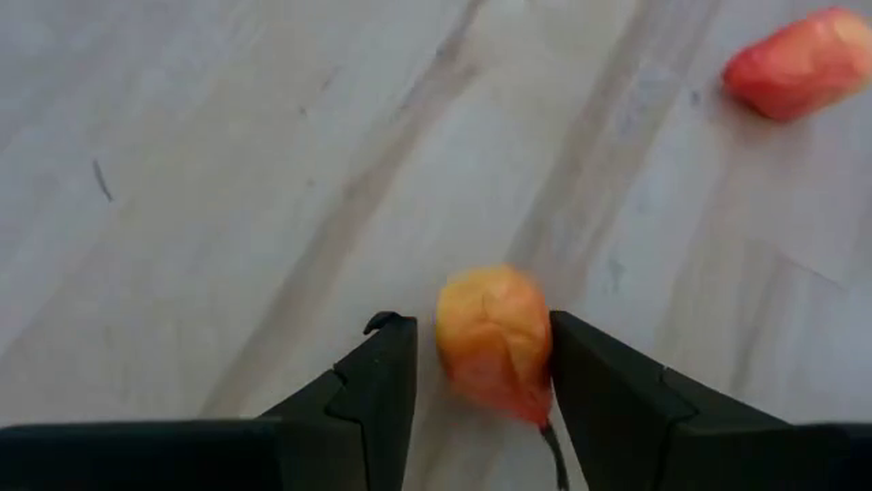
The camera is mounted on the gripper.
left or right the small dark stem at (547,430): right
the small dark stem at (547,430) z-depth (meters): 0.112
